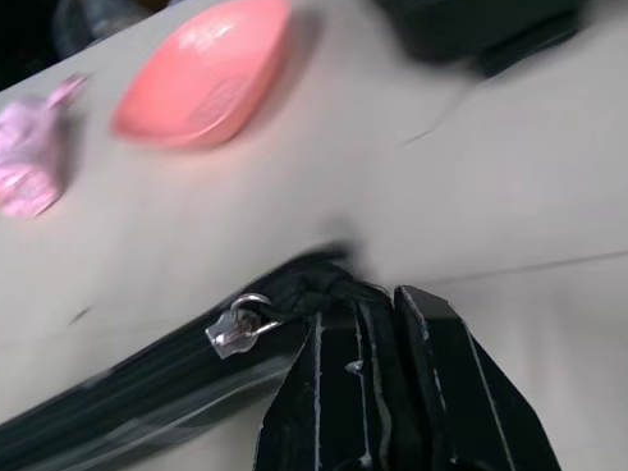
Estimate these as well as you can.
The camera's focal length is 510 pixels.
**Question:** how far away is the spot at 486,266 from the camera in this shot
(in m) Number only.
**Answer:** 0.219

**Question:** Which of the spot at 454,370 and the spot at 478,296 is at the greater distance from the camera?
**Answer:** spot at 478,296

**Question:** Which is the more faraway one, the spot at 564,311 or the spot at 412,303?
**Answer:** spot at 564,311

**Question:** What is the depth value of the spot at 407,318 in m? Number only.
**Answer:** 0.078

**Question:** I need the actual distance from the spot at 486,266 to the spot at 454,370, not the on-screen one. (in m) Number only.
**Answer:** 0.164

**Question:** how far apart the spot at 412,303 and the spot at 478,296
(in m) Number only.
**Answer:** 0.143

**Question:** The spot at 421,430 is how far from the camera in m? Number only.
**Answer:** 0.061

**Question:** how far is it the spot at 407,318 to the spot at 421,430
(in m) Number only.
**Answer:** 0.020

